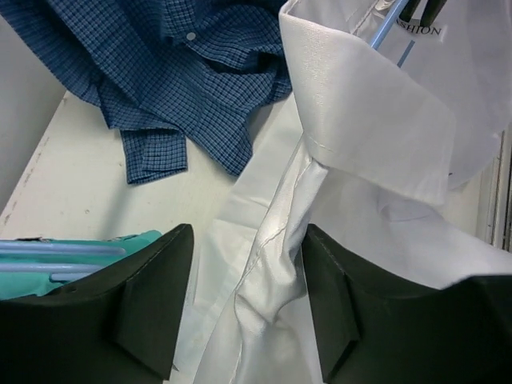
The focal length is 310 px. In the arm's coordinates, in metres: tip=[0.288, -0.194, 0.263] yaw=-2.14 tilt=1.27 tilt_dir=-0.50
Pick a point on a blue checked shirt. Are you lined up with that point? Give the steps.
Blue checked shirt: pixel (173, 70)
Where the gripper would land if lowered vertically: (296, 284)
Error right in the image ≈ -0.175 m
Error up in the image ≈ 0.329 m
Image right, in the arm's axes = (cos(yaw), sin(yaw)) = (cos(-2.14), sin(-2.14)) = (-0.539, -0.842)
Image up, in the arm's axes = (-sin(yaw), cos(yaw)) = (0.842, -0.539)
Move = error right × image right + error up × image up = -0.175 × (-0.539, -0.842) + 0.329 × (0.842, -0.539) = (0.371, -0.030) m
Target = tip + move = (0.288, -0.194) + (0.371, -0.030) = (0.659, -0.224) m
Length of the move = √(0.371² + (-0.030)²) = 0.372 m
Lined up (within 0.02 m)? 0.372 ≥ 0.02, so no
